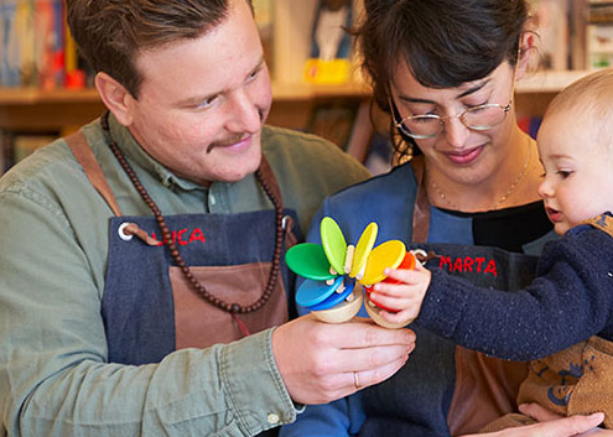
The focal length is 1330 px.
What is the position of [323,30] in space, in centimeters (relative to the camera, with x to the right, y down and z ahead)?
(5, -52, 370)

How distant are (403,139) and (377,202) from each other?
4.3 inches

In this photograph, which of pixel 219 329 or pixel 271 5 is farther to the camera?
pixel 271 5

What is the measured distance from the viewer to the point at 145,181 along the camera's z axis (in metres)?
1.92

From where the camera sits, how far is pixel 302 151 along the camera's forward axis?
2.07 meters

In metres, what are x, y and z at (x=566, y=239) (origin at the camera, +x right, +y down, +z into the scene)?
(0.31, 0.02, 1.57)

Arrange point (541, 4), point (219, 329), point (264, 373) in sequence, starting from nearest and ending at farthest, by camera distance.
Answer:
point (264, 373) → point (219, 329) → point (541, 4)

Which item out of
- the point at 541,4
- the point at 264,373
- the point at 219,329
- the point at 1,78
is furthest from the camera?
the point at 1,78

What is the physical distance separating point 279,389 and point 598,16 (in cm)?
181

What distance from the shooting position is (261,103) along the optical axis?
73.0 inches

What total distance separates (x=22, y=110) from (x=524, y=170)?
10.5 feet

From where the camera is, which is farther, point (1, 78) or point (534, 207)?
point (1, 78)

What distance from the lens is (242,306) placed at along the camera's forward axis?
1901mm

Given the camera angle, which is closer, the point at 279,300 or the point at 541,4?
the point at 279,300

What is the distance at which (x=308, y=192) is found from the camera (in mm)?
2026

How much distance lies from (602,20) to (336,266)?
181cm

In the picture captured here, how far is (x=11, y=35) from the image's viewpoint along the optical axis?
4.35 m

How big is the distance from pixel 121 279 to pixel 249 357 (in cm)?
34

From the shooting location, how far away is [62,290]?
1.76 metres

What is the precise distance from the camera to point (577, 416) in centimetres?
155

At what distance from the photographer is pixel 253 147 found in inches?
73.1

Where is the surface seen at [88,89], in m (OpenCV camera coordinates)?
(-0.65, -0.38, 4.02)

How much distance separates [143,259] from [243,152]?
0.67 ft
